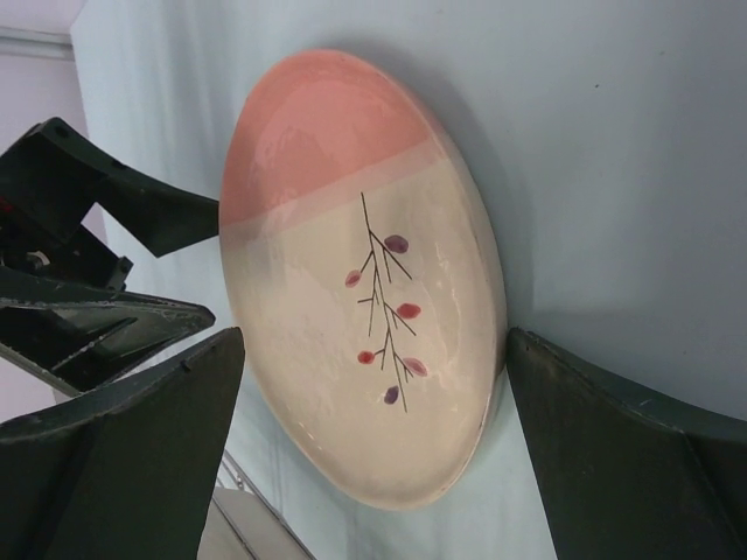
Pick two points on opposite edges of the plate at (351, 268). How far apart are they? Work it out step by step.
True size ≈ 19.6 cm
Edges: (297, 55), (432, 501)
Size in the image = √((432 − 297)² + (501 − 55)²) = 466 px
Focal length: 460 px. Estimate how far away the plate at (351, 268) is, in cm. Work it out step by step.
Distance = focal length × true size ÷ size in the image = 460 × 19.6 ÷ 466 = 19.3 cm
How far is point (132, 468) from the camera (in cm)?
8.3
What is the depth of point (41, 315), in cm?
22.8
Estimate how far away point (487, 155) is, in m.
0.143
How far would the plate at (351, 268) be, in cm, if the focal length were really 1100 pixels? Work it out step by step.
Distance = focal length × true size ÷ size in the image = 1100 × 19.6 ÷ 466 = 46.3 cm
